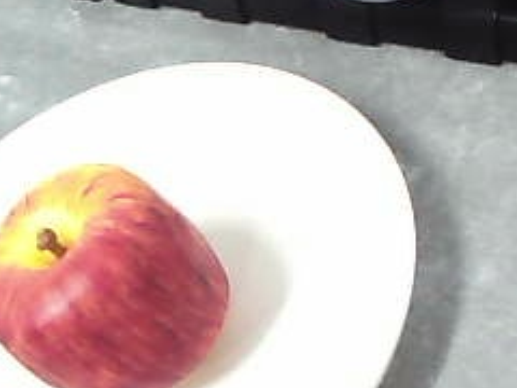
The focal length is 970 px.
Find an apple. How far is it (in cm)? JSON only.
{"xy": [100, 283], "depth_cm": 27.9}
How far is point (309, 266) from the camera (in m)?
0.339
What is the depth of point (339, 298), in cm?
32.3
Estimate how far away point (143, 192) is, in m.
0.300
